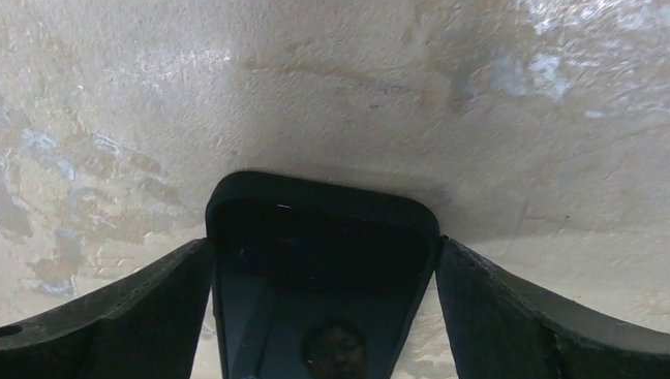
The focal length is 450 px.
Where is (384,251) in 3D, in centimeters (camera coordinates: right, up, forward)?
(1.6, -2.0, 14.5)

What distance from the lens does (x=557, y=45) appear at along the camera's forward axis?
108mm

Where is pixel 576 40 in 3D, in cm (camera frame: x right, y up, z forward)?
(5.7, 3.5, 10.7)

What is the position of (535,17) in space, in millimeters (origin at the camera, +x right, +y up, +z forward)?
(46, 40, 104)

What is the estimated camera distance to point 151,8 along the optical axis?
0.112 metres

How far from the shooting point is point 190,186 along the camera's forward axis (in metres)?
0.150

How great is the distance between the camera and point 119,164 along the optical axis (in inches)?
5.76

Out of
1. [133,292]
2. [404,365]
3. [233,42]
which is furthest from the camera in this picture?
[404,365]

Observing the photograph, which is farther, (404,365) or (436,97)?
(404,365)

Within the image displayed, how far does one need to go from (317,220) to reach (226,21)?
63 mm

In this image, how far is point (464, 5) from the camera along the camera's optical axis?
0.104 meters

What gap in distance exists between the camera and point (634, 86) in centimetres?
11.2

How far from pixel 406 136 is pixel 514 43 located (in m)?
0.036

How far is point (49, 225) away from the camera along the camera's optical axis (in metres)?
0.170

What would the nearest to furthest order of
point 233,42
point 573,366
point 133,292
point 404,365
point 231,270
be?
point 573,366 → point 133,292 → point 233,42 → point 231,270 → point 404,365

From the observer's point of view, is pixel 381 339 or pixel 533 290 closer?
pixel 533 290

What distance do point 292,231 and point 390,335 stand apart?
62 mm

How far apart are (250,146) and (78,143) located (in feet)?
0.190

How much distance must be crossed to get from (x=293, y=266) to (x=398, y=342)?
56 millimetres

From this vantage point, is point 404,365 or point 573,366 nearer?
point 573,366

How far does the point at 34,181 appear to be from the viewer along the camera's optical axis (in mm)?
155

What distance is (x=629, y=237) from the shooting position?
14.4cm

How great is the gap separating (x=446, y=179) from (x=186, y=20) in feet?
0.279
